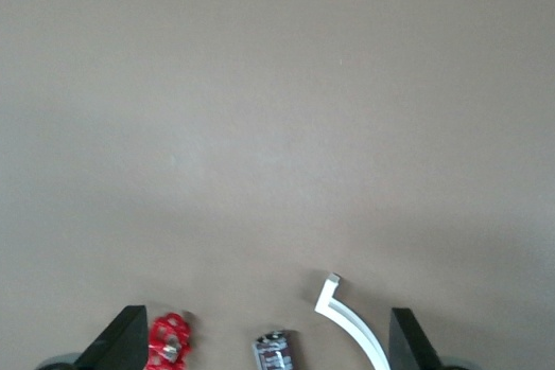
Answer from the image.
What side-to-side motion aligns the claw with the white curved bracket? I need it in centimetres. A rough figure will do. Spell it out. right: four centimetres
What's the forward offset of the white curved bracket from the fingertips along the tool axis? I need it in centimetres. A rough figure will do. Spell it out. fourteen centimetres
